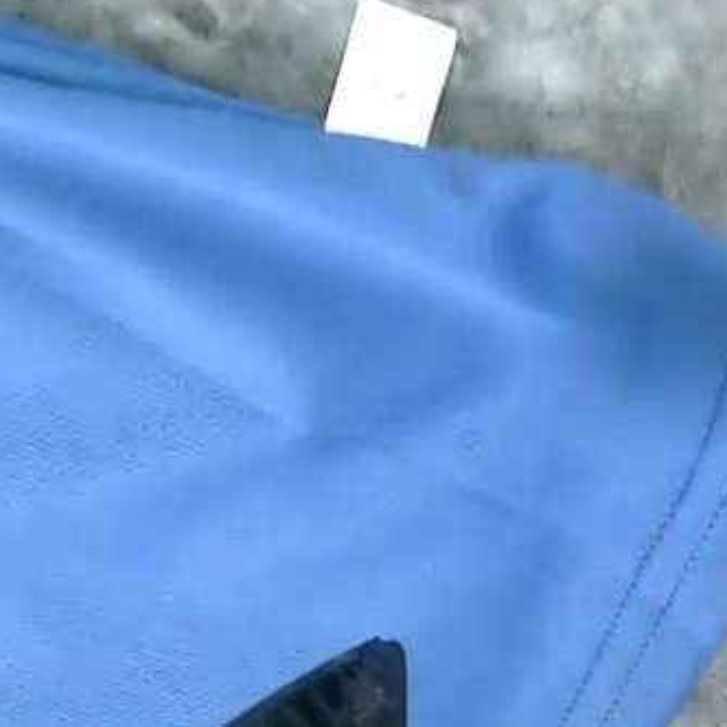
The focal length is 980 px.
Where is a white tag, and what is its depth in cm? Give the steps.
Pixel: (397, 60)
Edges: (343, 62), (440, 89)
Size in pixels = sqrt((440 - 343)^2 + (89 - 62)^2) = 101 px
True size ≈ 1.4 cm
Distance from the camera = focal length * true size / size in pixels = 980 * 1.4 / 101 = 13.6 cm
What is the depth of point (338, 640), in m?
0.194
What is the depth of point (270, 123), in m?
0.143
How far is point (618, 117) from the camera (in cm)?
14.5
